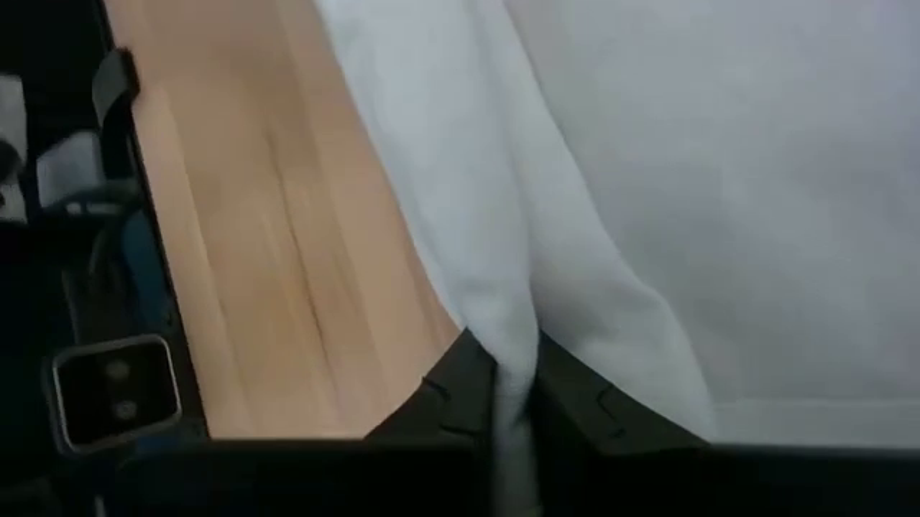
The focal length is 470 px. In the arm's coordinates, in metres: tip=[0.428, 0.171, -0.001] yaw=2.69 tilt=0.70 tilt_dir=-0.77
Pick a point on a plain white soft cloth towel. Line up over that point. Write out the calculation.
Plain white soft cloth towel: pixel (716, 272)
Where the gripper would land: (527, 330)
Error right in the image ≈ 0.040 m
Error up in the image ≈ 0.019 m
Image right, in the arm's axes = (cos(yaw), sin(yaw)) = (cos(2.69), sin(2.69)) = (-0.900, 0.436)
Image up, in the arm's axes = (-sin(yaw), cos(yaw)) = (-0.436, -0.900)
Move = error right × image right + error up × image up = 0.040 × (-0.900, 0.436) + 0.019 × (-0.436, -0.900) = (-0.044, 0.000) m
Goal = tip + move = (0.428, 0.171) + (-0.044, 0.000) = (0.384, 0.171) m
Distance to move = √((-0.044)² + 0.000²) = 0.044 m
Already lined up (within 0.02 m)? 0.044 ≥ 0.02, so no
